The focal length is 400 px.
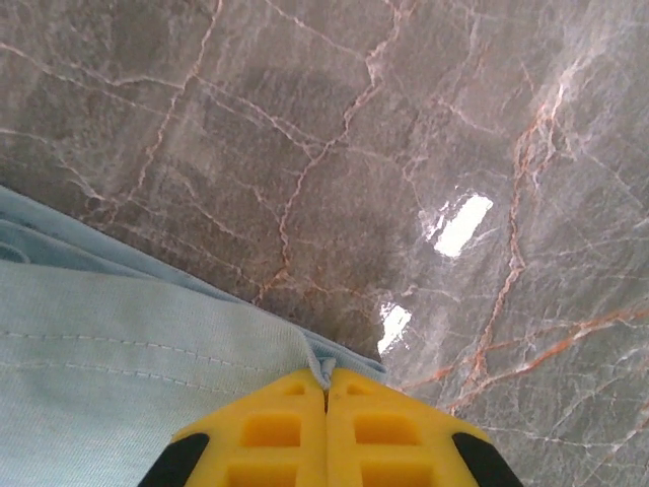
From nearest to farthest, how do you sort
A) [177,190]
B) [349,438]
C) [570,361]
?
[349,438]
[177,190]
[570,361]

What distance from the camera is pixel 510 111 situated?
87 millimetres

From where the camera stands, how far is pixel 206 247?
87mm

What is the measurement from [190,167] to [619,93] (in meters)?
0.10

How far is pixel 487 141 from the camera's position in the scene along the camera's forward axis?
88mm

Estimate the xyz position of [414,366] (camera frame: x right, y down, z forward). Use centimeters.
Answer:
(2.2, 3.2, 10.1)

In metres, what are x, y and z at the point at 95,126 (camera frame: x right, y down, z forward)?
(-0.046, -0.022, 0.077)

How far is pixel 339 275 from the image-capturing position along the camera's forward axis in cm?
9.2

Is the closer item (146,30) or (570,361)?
(146,30)

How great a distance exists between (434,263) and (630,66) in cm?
6.1

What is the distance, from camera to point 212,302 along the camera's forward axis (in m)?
0.09

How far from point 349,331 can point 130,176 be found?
0.196 feet

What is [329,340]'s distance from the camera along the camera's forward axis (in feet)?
0.32

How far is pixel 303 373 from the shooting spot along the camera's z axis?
87 millimetres

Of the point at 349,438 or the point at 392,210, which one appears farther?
the point at 392,210

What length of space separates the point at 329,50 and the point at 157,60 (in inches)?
1.31

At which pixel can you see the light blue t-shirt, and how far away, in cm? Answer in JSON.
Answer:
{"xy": [133, 397], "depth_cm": 9.0}

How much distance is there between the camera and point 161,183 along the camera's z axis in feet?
0.27
